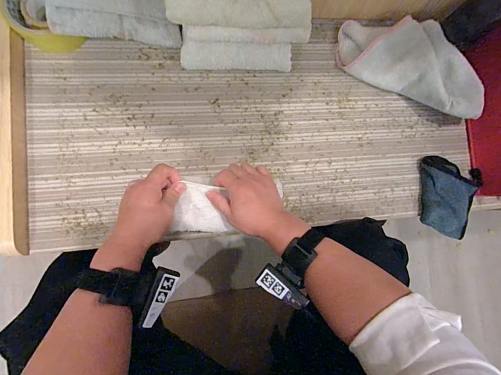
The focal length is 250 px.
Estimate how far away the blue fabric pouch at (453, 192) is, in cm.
48.8
